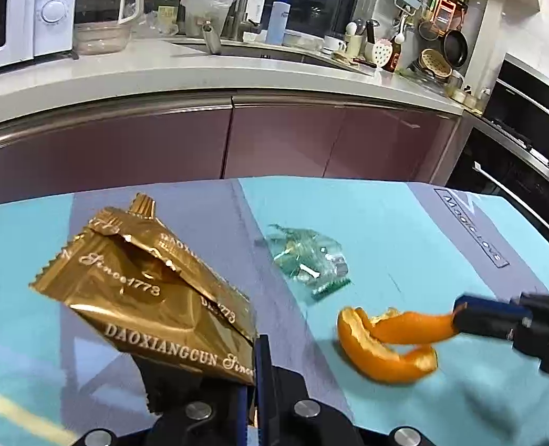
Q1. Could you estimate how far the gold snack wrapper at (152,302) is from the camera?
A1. 3.1 inches from the camera.

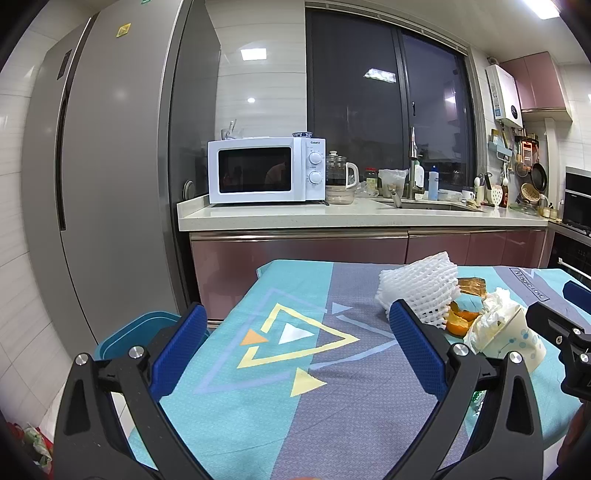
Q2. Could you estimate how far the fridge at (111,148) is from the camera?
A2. 18.2 inches from the camera.

